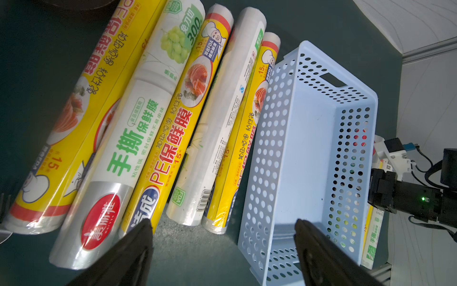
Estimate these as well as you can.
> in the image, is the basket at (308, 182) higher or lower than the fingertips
higher
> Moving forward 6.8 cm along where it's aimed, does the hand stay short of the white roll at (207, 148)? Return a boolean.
true
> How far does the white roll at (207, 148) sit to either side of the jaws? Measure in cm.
left: 2.5 cm
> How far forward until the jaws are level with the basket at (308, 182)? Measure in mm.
221 mm
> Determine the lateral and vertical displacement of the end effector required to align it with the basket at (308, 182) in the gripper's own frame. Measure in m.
right: 0.188 m, down: 0.159 m
